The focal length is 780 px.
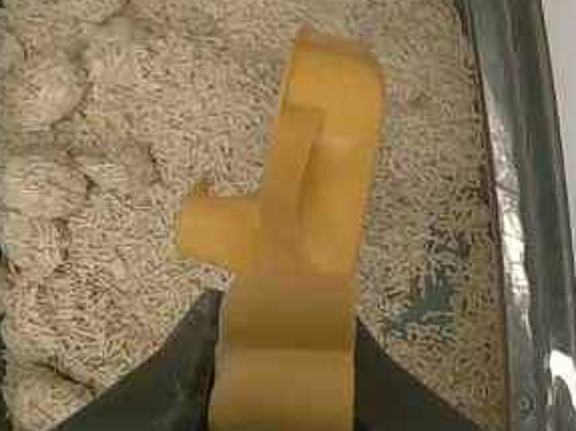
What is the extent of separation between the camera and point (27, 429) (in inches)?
13.10

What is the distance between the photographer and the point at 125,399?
9.2 centimetres

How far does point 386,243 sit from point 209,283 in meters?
0.081

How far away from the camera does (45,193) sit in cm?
34.3

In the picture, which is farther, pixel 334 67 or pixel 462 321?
pixel 462 321

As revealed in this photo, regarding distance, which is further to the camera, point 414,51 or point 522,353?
point 414,51

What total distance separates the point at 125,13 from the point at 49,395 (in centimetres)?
18.0

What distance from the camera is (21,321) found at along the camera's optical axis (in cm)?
34.6

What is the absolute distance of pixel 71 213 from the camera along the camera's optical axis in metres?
0.351

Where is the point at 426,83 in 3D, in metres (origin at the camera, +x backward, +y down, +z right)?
(-0.355, -0.060, 0.063)

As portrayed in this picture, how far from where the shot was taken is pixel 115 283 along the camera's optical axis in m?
0.359

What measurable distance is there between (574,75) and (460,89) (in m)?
0.053

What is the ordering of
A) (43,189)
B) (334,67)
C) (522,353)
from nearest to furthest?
(334,67), (522,353), (43,189)

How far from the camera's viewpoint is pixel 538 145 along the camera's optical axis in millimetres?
270

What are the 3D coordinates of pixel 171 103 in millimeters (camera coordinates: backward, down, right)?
(-361, -52, -54)

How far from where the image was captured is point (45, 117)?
0.351m

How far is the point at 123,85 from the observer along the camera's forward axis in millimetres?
360

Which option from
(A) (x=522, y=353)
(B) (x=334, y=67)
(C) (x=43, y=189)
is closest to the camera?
(B) (x=334, y=67)

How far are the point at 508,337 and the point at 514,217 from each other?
0.041 m

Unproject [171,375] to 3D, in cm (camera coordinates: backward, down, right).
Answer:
(-10.1, 2.1, -1.5)

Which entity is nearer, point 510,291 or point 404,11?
point 510,291

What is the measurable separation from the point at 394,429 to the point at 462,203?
277 millimetres

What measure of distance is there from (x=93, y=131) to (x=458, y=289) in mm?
180
